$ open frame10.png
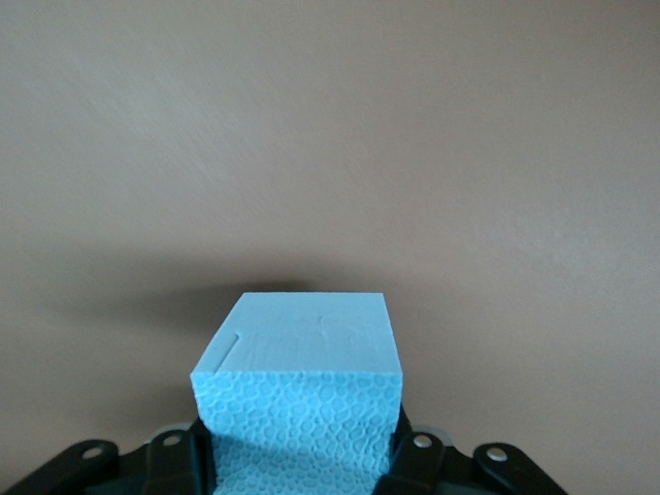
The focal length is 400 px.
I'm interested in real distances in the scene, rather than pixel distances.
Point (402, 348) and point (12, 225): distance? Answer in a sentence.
Taking depth into account, point (402, 348) and point (12, 225) are 0.182 m apart.

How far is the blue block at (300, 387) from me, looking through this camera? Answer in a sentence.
The blue block at (300, 387) is at a depth of 0.129 m.

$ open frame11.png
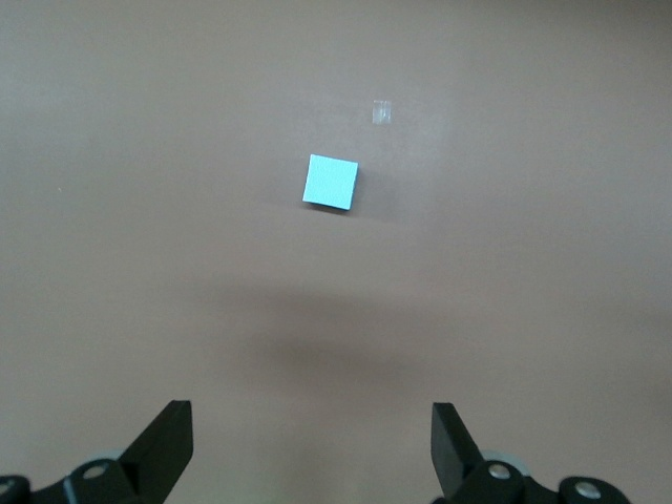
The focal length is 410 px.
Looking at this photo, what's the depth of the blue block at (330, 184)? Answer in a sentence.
The blue block at (330, 184) has a depth from the camera of 0.534 m.

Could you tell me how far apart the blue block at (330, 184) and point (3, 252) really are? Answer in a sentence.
distance from the blue block at (330, 184) to point (3, 252) is roughly 0.510 m

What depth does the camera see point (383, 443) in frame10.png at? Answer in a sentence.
Along the camera's viewing axis, point (383, 443) in frame10.png is 0.134 m out.

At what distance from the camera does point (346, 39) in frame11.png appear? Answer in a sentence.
Point (346, 39) in frame11.png has a depth from the camera of 0.544 m.

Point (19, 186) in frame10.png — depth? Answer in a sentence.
In camera coordinates, point (19, 186) in frame10.png has a depth of 0.160 m.

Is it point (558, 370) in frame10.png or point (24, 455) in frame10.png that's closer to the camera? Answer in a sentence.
Of point (24, 455) in frame10.png and point (558, 370) in frame10.png, the one nearer the lens is point (24, 455) in frame10.png.

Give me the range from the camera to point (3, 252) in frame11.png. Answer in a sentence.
The distance from the camera to point (3, 252) in frame11.png is 0.609 m.

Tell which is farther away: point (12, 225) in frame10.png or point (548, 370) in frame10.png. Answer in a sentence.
Between point (12, 225) in frame10.png and point (548, 370) in frame10.png, the object deeper in the scene is point (548, 370) in frame10.png.

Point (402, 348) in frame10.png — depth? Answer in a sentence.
From the lens, point (402, 348) in frame10.png is about 0.205 m away.

